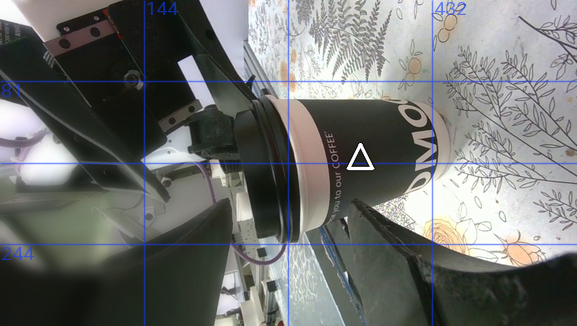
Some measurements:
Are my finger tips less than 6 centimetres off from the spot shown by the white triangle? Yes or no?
Yes.
